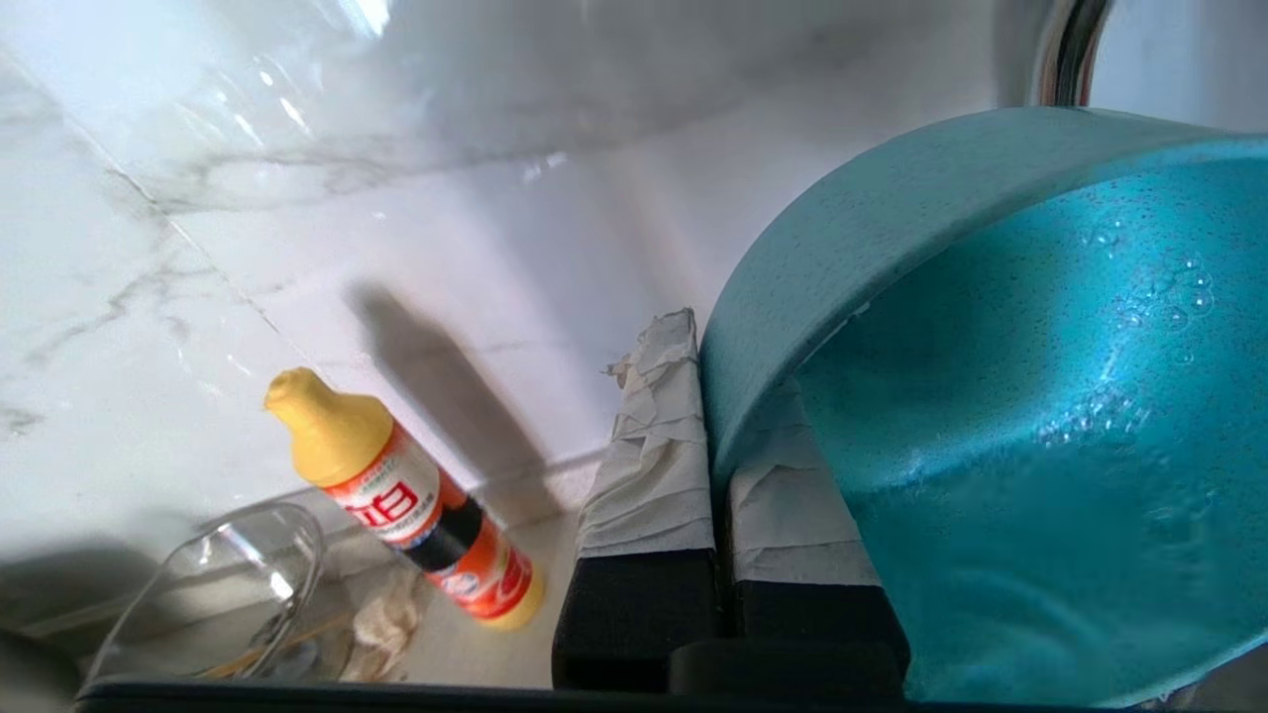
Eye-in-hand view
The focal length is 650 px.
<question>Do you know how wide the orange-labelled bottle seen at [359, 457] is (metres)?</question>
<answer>0.048 m</answer>
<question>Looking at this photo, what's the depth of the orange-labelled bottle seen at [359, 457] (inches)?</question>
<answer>12.8 in</answer>
